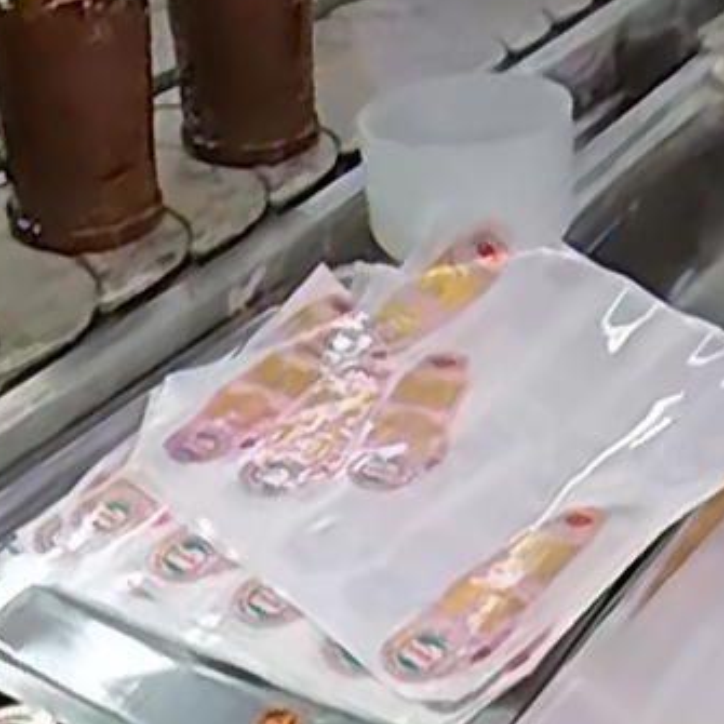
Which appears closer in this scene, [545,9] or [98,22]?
[98,22]

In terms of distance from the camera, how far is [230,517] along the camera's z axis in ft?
1.97

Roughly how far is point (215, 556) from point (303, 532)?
0.04m

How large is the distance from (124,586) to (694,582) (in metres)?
0.27

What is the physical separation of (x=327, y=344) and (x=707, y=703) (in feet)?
0.88

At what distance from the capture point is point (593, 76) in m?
1.15

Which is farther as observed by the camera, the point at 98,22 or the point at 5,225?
the point at 5,225

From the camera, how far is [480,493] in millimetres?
613

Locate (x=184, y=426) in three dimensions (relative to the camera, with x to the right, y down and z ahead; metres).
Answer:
(-0.087, 0.032, 0.668)

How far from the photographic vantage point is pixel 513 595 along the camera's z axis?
54.6 centimetres

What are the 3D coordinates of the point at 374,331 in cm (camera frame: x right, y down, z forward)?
(0.7, -1.7, 74.9)

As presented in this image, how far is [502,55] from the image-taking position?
1065 mm

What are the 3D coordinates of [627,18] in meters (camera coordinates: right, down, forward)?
(0.222, -0.287, 1.130)

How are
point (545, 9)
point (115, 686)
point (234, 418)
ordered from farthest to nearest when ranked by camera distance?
1. point (545, 9)
2. point (234, 418)
3. point (115, 686)

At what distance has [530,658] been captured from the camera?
1.634ft

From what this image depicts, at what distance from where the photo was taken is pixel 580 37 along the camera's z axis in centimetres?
110.9

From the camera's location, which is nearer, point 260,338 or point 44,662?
point 44,662

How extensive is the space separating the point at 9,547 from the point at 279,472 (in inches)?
5.00

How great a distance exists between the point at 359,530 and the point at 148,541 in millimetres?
93

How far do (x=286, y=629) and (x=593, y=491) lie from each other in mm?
153

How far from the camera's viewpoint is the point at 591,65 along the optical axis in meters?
1.14

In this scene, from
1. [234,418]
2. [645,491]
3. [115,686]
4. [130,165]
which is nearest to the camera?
[115,686]

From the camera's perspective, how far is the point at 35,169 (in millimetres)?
782
